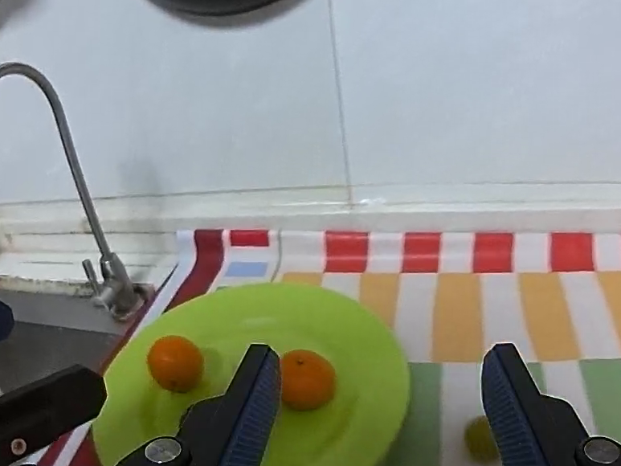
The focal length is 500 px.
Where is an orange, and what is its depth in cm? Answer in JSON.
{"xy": [308, 378], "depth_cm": 29.3}
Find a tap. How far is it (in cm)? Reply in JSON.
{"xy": [116, 295], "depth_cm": 41.0}
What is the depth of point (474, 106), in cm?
40.8
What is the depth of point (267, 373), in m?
0.110
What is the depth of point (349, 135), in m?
0.432
